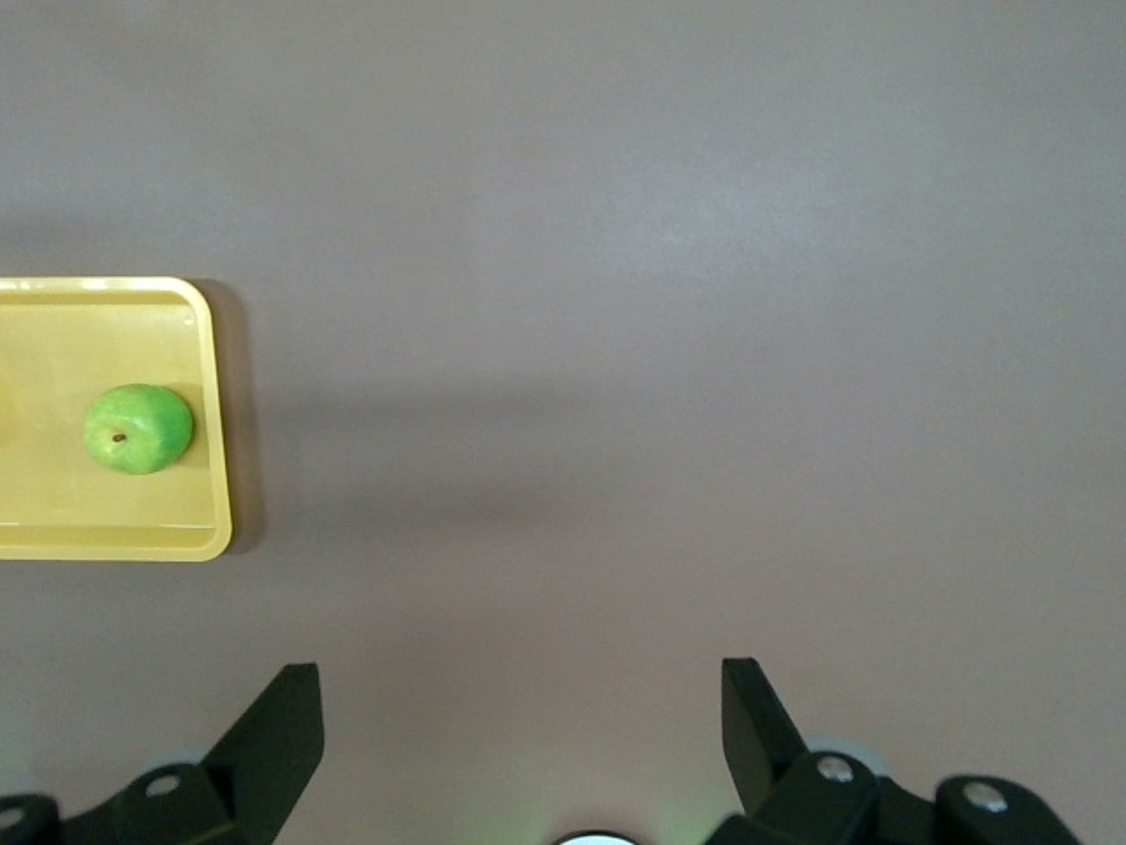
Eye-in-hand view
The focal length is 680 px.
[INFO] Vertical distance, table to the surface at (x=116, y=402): 62 millimetres.
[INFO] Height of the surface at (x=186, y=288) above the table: 30 millimetres.
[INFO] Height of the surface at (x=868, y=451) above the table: 0 millimetres.
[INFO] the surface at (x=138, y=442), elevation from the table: 70 millimetres.
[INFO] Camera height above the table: 610 millimetres.
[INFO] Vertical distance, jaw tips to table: 463 millimetres.
